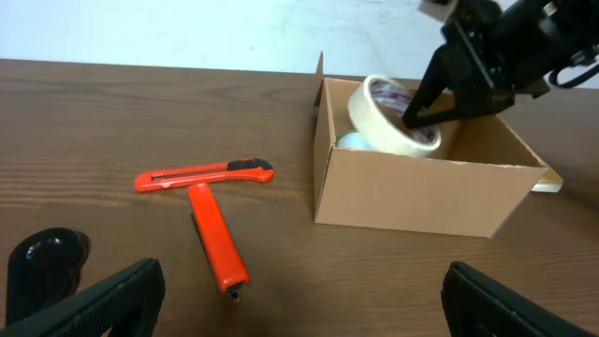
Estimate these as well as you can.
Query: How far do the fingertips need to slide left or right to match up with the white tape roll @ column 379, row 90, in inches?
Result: Right: 3.2 in
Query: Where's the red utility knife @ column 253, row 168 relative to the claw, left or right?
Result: Left
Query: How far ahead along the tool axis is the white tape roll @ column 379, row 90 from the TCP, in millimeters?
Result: 250 mm
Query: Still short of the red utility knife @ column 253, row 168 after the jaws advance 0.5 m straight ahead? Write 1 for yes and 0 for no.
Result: 0
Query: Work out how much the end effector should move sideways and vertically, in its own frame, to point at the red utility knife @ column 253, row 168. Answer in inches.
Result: Left: 2.2 in, then down: 3.2 in
